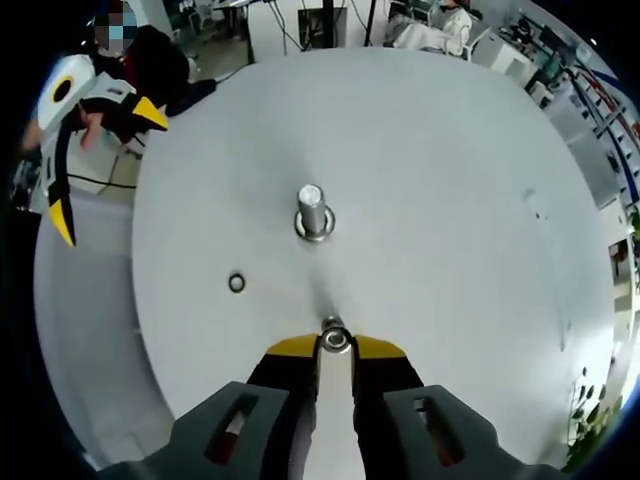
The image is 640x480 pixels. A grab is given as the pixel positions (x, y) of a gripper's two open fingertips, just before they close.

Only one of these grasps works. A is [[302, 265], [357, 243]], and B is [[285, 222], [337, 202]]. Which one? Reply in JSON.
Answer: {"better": "B", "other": "misses"}

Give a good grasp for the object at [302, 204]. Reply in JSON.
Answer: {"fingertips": [[287, 214], [338, 210]]}

